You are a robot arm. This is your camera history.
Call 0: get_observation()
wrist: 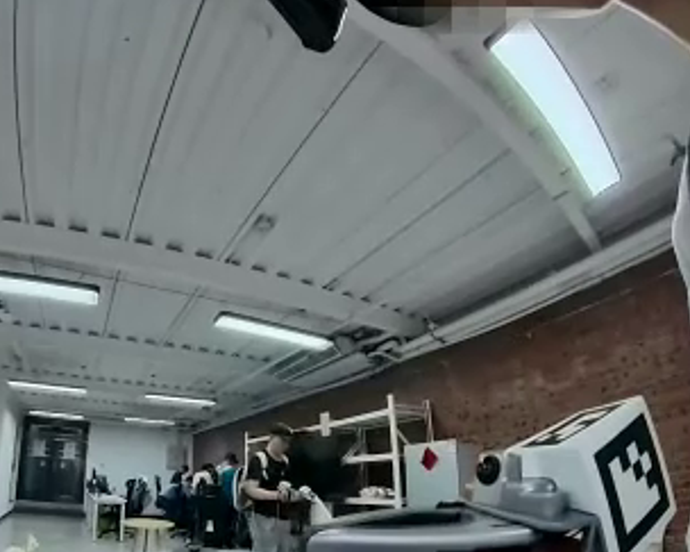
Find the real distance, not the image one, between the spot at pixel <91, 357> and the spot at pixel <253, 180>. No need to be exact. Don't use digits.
Three hundred seventy-six centimetres
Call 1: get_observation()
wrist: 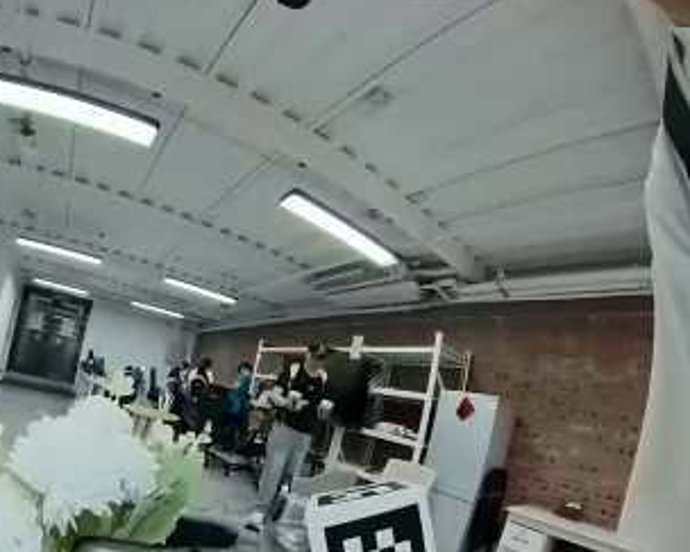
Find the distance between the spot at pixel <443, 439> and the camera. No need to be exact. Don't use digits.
Two hundred ninety-three centimetres
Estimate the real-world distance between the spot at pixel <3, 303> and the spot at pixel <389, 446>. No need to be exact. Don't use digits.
Five hundred eighty-one centimetres
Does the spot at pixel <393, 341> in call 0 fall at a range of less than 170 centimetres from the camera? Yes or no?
No
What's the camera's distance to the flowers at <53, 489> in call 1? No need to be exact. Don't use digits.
Ten centimetres
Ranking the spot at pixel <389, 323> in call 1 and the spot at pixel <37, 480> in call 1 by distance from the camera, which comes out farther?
The spot at pixel <389, 323> in call 1
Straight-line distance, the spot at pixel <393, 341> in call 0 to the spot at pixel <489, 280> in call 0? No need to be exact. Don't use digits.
One hundred sixteen centimetres
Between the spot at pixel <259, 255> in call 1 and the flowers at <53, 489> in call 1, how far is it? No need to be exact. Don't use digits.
Four hundred forty-five centimetres
